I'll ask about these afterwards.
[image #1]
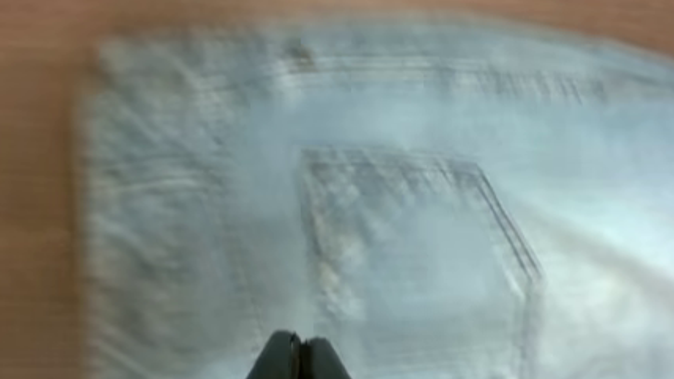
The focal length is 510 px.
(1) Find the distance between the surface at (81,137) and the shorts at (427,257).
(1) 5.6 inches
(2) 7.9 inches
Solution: 2
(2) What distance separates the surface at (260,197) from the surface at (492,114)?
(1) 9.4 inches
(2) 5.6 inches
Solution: 2
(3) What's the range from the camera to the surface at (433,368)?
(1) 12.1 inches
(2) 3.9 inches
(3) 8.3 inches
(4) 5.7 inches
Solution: 1
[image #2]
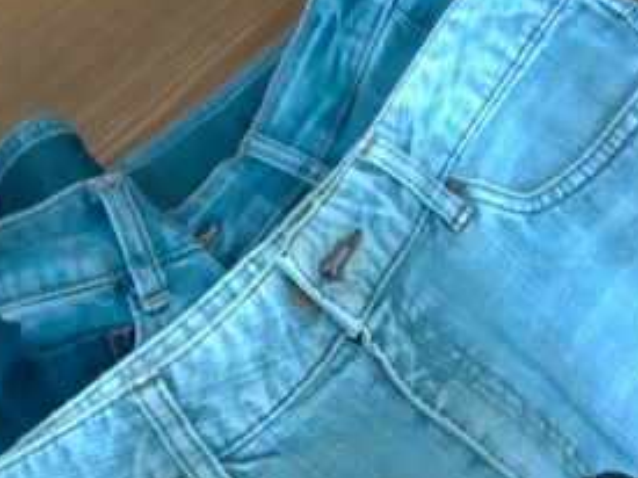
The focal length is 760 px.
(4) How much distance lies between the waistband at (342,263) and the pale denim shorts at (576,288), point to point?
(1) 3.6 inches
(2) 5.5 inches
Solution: 1
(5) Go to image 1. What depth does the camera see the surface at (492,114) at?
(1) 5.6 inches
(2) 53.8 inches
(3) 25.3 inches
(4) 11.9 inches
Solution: 4
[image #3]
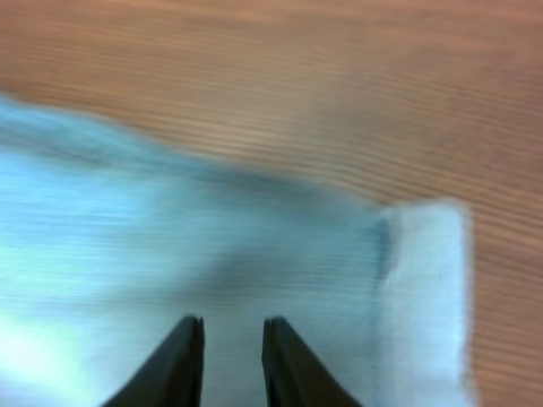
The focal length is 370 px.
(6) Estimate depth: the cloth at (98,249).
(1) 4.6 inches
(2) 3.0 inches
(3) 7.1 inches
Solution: 3
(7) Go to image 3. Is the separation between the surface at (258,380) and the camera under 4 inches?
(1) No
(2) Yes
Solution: 1
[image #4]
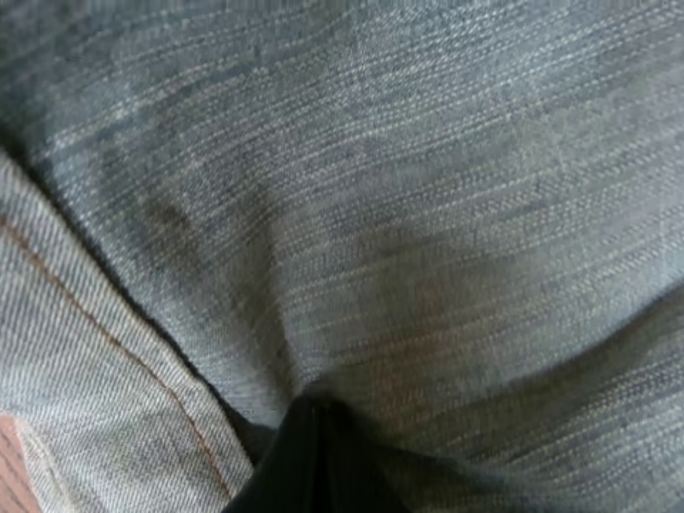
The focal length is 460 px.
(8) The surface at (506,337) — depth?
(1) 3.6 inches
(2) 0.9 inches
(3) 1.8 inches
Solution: 1
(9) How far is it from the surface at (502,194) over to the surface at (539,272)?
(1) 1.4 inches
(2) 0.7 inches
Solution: 2
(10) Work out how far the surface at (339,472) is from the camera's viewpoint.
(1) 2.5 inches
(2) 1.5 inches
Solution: 1
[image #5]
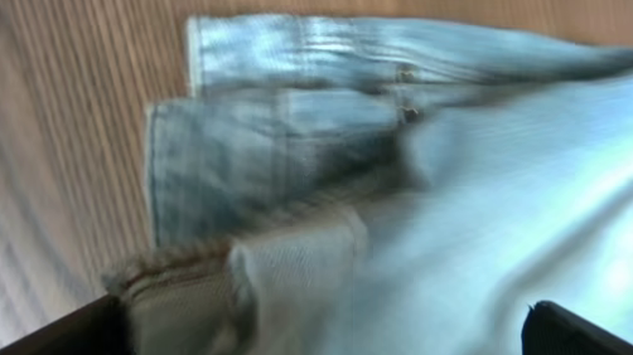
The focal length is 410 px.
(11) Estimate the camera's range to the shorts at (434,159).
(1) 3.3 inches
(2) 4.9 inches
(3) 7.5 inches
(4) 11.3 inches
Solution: 3
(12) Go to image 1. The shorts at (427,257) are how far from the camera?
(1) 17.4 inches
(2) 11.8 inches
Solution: 2
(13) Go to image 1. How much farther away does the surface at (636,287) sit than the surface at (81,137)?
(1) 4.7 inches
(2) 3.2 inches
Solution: 2
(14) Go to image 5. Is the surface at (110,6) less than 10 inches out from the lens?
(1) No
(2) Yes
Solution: 2
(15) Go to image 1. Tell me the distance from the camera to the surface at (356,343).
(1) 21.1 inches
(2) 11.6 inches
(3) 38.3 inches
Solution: 2
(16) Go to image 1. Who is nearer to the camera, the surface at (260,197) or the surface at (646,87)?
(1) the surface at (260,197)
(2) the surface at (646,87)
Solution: 1
